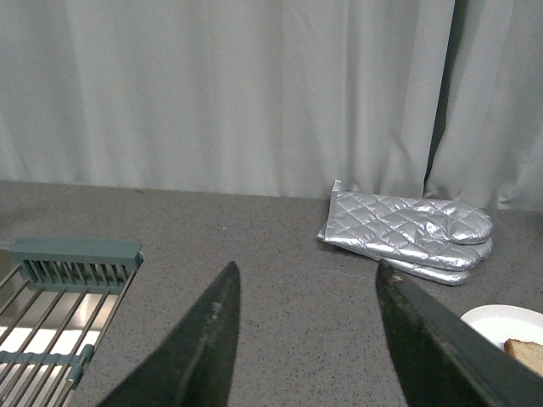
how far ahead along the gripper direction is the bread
The bread lies ahead of the gripper tips, along the gripper axis, by 6.4 inches.
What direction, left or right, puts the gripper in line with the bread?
Relative to the end effector, the bread falls on the right.
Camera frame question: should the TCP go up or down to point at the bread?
Aiming the end effector at the bread requires, in the camera image, a move down.
